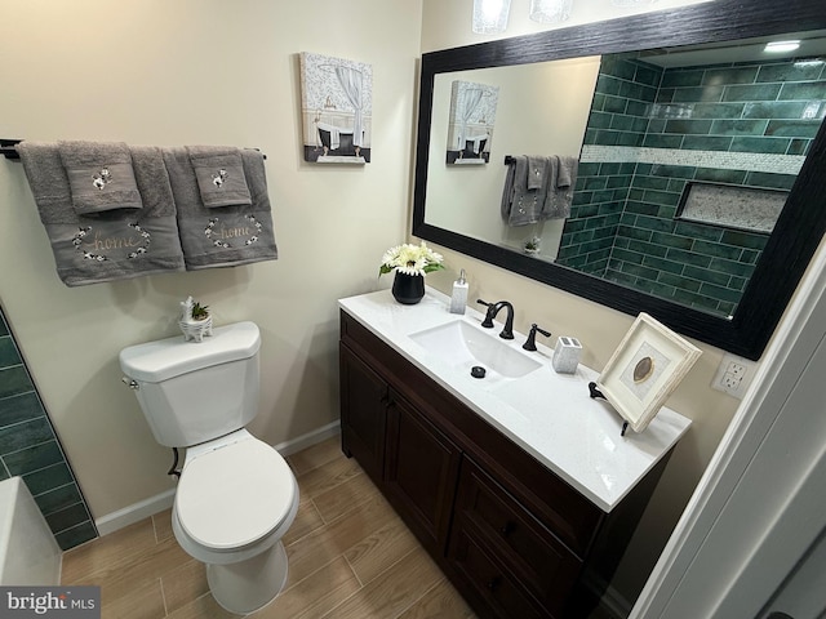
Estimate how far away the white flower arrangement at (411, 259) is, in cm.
166.1
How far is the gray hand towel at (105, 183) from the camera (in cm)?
108.0
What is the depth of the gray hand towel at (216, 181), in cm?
127.0
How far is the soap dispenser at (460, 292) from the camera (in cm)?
163.9
